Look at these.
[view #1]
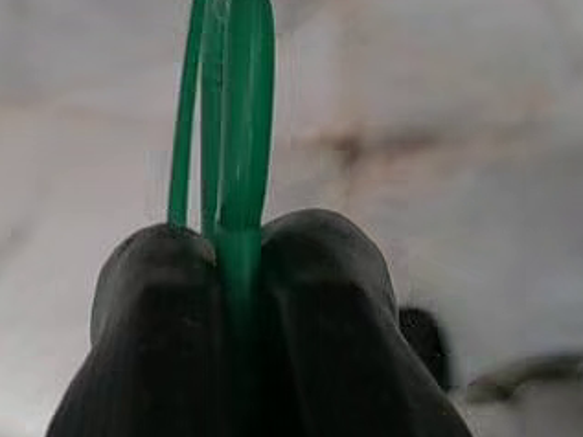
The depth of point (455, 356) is 63.4 cm.
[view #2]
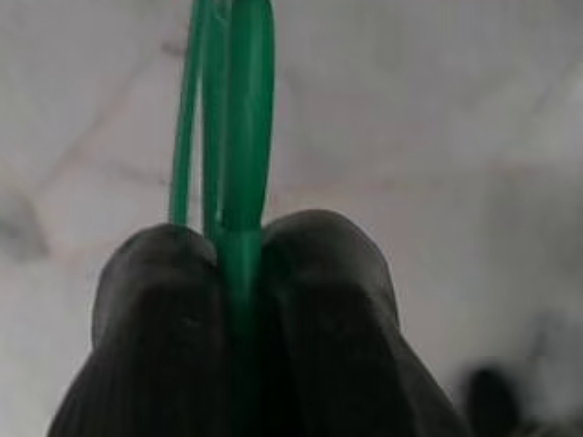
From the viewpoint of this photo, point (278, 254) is 8.1 cm away.
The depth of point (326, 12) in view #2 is 68.0 cm.
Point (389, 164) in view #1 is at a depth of 65.3 cm.
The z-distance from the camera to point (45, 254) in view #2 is 65.4 cm.
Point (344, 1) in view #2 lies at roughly 68.2 cm from the camera.
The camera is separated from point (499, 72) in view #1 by 64.9 cm.
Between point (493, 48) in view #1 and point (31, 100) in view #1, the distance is 41.3 cm.
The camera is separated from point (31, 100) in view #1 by 67.5 cm.
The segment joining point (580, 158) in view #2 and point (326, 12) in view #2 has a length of 25.4 cm.
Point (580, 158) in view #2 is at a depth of 68.0 cm.
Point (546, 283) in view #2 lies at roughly 66.9 cm from the camera.
